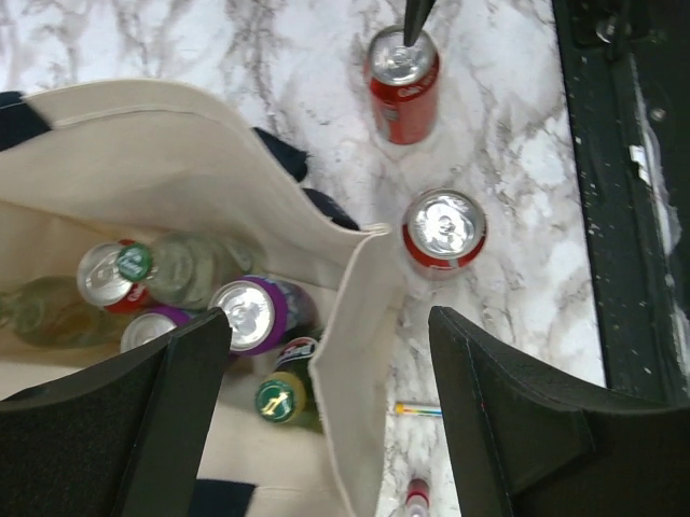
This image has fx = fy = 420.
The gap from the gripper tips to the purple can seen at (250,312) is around 8 inches.
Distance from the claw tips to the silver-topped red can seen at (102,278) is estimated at 11 inches.
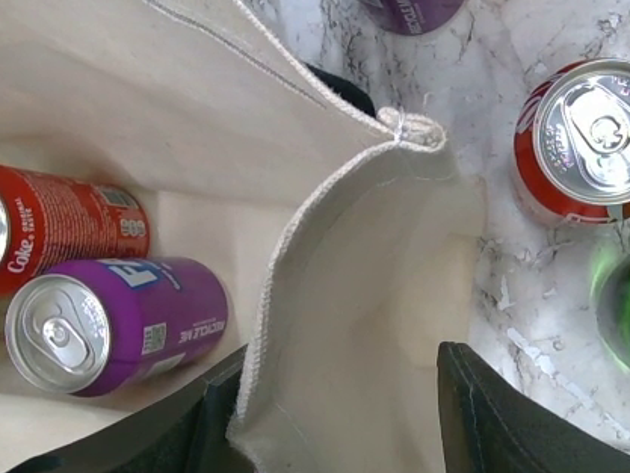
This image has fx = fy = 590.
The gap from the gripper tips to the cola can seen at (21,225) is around 8 inches.
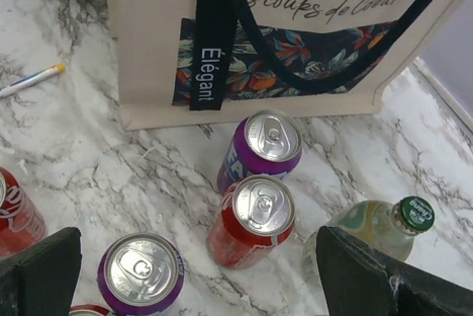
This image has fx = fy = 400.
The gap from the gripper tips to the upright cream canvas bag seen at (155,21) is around 10 inches.
